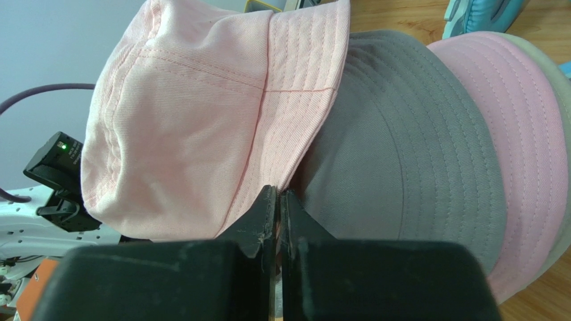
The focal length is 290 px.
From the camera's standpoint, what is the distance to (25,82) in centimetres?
62.8

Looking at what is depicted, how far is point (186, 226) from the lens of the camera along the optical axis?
0.537 ft

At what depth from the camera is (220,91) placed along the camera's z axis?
14.3 centimetres

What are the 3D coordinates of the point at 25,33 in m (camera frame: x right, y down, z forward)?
(-0.540, -0.265, 0.601)

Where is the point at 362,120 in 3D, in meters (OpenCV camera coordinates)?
(0.040, -0.019, 0.141)

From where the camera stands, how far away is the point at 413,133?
5.32 inches

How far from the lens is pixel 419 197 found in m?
0.13

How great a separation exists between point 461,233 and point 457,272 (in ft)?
0.38

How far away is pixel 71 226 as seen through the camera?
0.41 meters

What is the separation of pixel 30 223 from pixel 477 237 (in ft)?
1.84

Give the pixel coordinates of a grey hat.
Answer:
[402, 167]

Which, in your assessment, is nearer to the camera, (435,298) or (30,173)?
(435,298)

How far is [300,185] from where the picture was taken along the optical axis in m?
0.14

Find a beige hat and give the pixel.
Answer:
(558,84)

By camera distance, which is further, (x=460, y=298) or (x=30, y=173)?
(x=30, y=173)

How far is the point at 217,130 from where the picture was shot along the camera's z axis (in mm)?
149

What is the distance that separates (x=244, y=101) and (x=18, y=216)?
1.517 feet

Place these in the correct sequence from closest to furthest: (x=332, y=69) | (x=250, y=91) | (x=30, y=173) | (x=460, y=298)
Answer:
(x=460, y=298) < (x=332, y=69) < (x=250, y=91) < (x=30, y=173)

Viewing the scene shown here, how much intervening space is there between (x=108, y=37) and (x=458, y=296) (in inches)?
32.69
